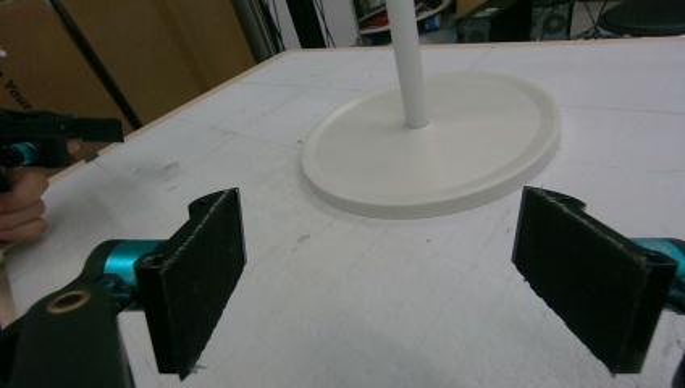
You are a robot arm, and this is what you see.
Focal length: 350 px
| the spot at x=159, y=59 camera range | 1720 millimeters |
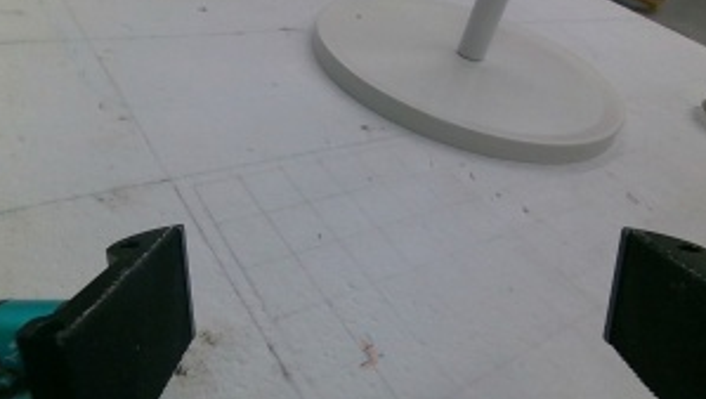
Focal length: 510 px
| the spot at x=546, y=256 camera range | 225 millimeters |
